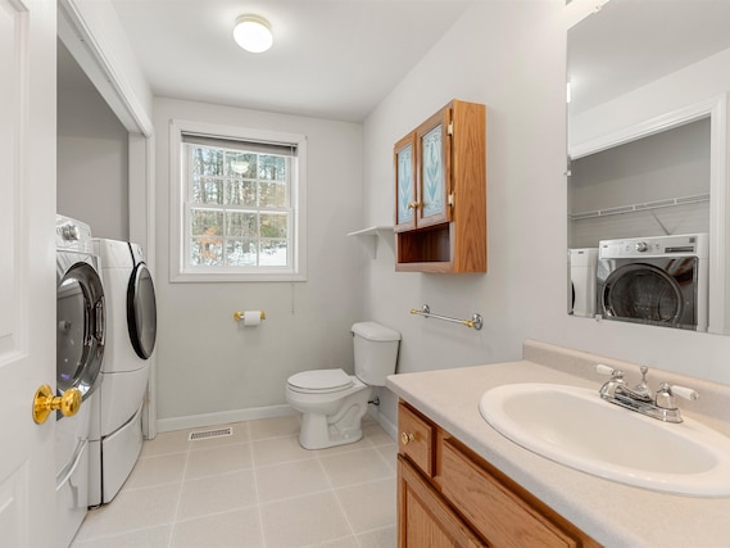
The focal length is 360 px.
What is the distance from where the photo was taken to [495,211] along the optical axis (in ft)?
5.13

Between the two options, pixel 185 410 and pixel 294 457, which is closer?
pixel 294 457

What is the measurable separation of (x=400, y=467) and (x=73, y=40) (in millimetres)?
2013

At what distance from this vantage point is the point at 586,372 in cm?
113

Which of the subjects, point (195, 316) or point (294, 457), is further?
point (195, 316)

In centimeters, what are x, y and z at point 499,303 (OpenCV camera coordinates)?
(57, 13, 155)

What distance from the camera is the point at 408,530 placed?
114 cm

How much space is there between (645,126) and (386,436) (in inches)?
89.2

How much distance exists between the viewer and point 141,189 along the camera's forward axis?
2.47 meters

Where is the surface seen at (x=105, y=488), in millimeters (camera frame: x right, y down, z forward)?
(-1276, 1053, 1773)

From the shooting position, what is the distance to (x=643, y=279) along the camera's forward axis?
1.05 metres

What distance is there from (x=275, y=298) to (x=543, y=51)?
90.6 inches

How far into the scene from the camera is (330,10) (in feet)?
5.79

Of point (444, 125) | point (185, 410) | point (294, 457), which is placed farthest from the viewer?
point (185, 410)

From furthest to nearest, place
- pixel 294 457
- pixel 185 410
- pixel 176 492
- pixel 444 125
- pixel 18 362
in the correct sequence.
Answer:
pixel 185 410 → pixel 294 457 → pixel 176 492 → pixel 444 125 → pixel 18 362

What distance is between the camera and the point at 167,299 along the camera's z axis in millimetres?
2631

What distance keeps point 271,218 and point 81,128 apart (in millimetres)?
1400

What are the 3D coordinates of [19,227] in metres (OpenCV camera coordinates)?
(-0.59, -0.08, 0.61)

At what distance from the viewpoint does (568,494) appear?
59cm

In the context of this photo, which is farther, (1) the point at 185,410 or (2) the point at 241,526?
(1) the point at 185,410

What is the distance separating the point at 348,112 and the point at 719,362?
8.83 feet

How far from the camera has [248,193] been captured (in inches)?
116

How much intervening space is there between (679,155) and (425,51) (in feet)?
5.18
